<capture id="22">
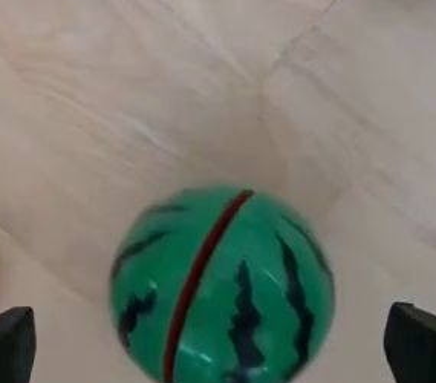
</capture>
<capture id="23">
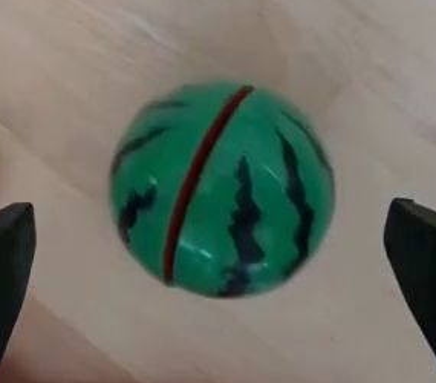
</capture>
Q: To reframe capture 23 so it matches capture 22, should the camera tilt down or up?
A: up
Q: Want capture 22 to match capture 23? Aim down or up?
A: down
